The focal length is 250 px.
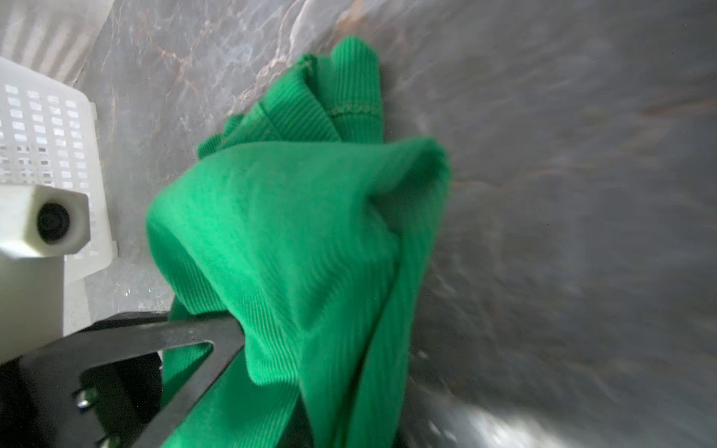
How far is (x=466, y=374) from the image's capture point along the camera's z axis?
8.7 cm

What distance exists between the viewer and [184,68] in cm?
17.2

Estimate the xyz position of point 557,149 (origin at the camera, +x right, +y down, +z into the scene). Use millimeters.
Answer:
(57, -19, 67)

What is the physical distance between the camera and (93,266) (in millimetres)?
287

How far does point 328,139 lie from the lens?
91mm

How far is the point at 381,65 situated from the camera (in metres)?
0.092

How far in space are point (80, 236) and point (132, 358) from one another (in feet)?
0.198

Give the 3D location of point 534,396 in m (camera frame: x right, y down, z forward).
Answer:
(0.058, 0.049, 0.076)

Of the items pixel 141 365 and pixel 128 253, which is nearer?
pixel 141 365

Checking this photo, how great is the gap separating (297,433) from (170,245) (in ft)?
0.296

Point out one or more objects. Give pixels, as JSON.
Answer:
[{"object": "green cloth", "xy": [290, 232]}, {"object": "white perforated basket", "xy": [38, 127]}]

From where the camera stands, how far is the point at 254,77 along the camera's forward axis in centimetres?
13.3

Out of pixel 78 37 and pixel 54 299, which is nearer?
pixel 54 299

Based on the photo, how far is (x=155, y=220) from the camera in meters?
0.109

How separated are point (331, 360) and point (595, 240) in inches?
3.04

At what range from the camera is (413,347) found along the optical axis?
9.8 centimetres

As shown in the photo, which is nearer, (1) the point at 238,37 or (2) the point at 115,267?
(1) the point at 238,37
